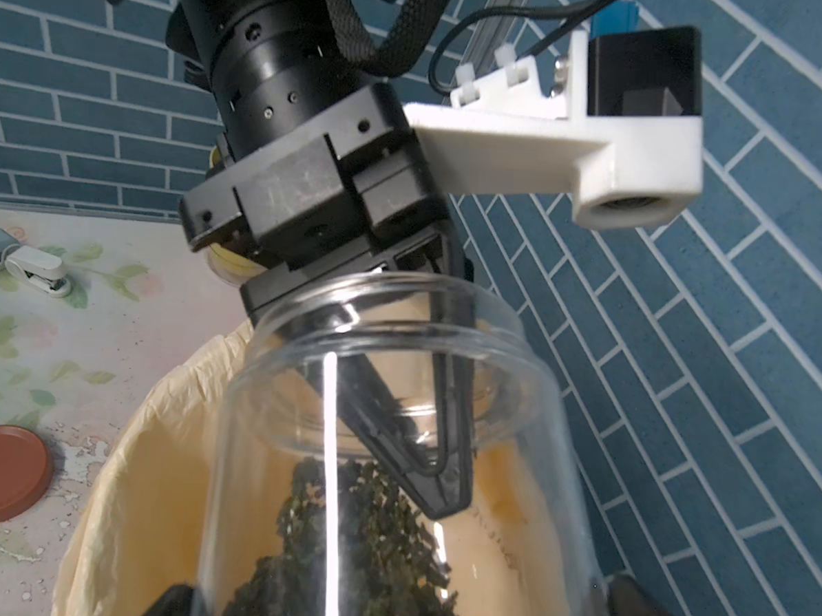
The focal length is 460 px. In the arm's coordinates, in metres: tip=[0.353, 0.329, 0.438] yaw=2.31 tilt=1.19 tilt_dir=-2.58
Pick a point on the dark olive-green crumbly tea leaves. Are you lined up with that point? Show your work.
Dark olive-green crumbly tea leaves: pixel (365, 593)
Spot straight below the gripper: (391, 599)
Error right in the picture ≈ -0.015 m
Error up in the picture ≈ -0.006 m
Picture right, in the arm's axes = (cos(yaw), sin(yaw)) = (cos(2.31), sin(2.31)) = (-0.674, 0.739)
Picture up, in the arm's axes = (-sin(yaw), cos(yaw)) = (-0.739, -0.674)
Move = error right * picture right + error up * picture up = -0.015 * (-0.674, 0.739) + (-0.006) * (-0.739, -0.674) = (0.015, -0.007) m
New position = tip + move = (0.353, 0.329) + (0.015, -0.007) = (0.368, 0.322) m
Length of the move = sqrt(0.015^2 + (-0.007)^2) = 0.017 m
Lined up (within 0.02 m)? 0.017 < 0.02, so yes
